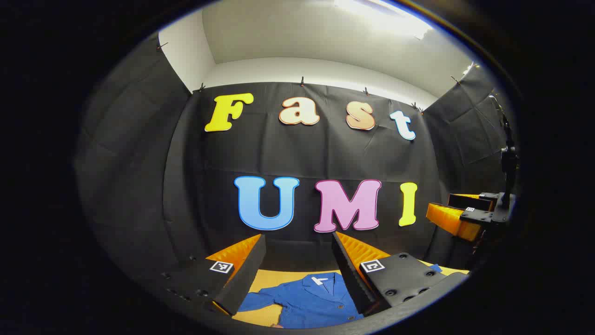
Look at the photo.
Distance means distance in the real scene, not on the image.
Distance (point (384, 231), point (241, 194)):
83.4 centimetres
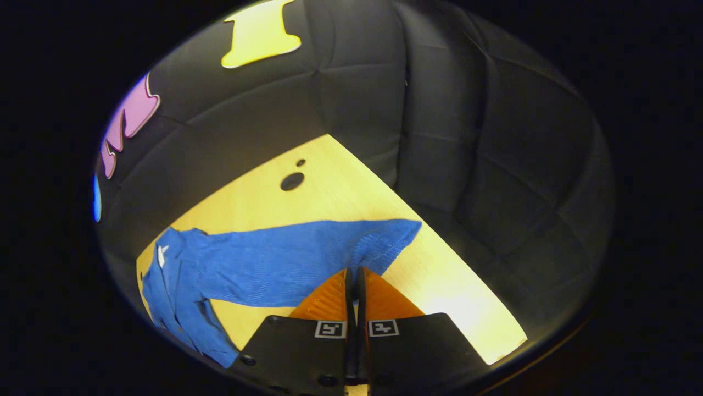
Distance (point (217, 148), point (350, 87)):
37.6 centimetres
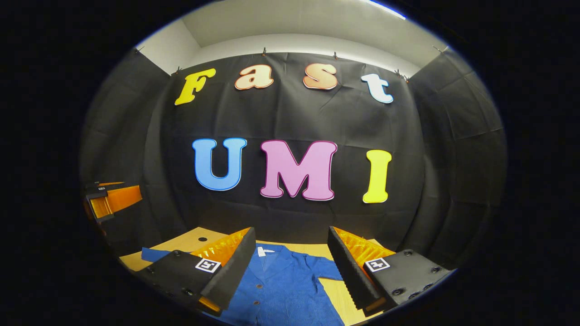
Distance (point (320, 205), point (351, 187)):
18.2 centimetres
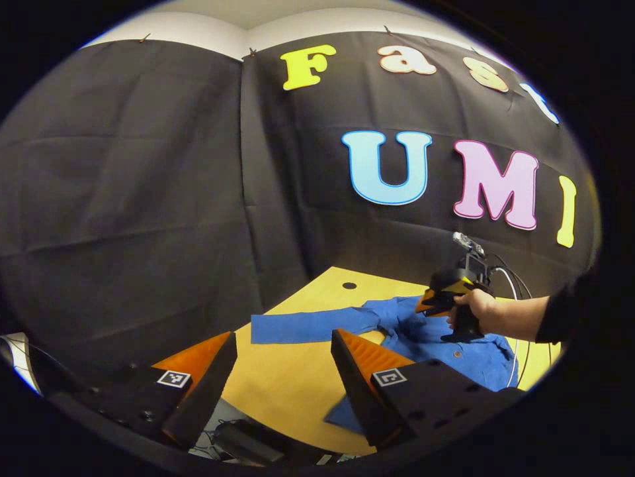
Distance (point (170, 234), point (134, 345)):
53.9 centimetres
